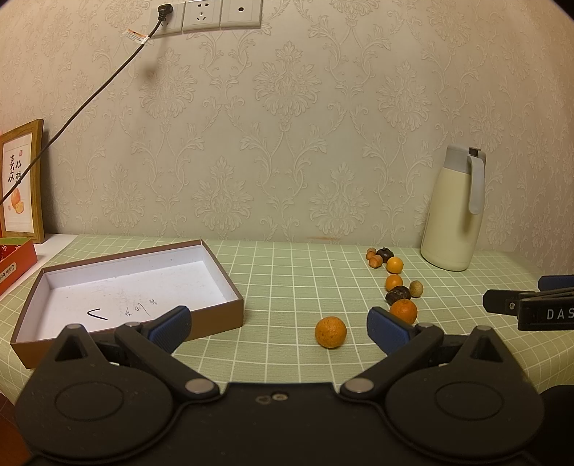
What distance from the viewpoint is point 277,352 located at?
0.30 m

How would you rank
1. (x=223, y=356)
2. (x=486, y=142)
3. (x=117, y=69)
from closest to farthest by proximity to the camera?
(x=223, y=356)
(x=117, y=69)
(x=486, y=142)

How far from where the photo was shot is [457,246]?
495 mm

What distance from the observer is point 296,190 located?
59.4 cm

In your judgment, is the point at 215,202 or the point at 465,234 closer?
the point at 465,234

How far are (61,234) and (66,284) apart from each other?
0.34 m

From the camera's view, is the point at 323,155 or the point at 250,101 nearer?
the point at 250,101

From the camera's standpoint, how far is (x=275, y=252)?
0.56 metres

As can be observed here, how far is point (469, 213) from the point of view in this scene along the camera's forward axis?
46.5 centimetres

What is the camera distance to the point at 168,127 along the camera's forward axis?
0.53m

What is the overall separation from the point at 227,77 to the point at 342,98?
0.25 m

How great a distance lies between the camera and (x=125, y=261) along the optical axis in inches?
16.65

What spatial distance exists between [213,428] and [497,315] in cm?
52.2

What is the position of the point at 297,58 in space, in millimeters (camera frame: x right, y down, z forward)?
(25, -373, 492)

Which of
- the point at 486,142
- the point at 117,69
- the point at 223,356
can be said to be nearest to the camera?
the point at 223,356

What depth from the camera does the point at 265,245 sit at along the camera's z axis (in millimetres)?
582

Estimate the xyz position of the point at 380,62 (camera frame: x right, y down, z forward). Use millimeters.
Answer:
(210, -384, 493)

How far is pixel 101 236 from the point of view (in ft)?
1.87

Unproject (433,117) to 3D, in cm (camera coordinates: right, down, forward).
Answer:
(34.9, -27.8, 53.4)

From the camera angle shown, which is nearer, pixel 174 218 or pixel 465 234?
pixel 465 234

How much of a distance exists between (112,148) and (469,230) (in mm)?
831

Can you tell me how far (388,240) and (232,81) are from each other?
517 millimetres

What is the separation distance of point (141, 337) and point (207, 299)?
12.85 inches
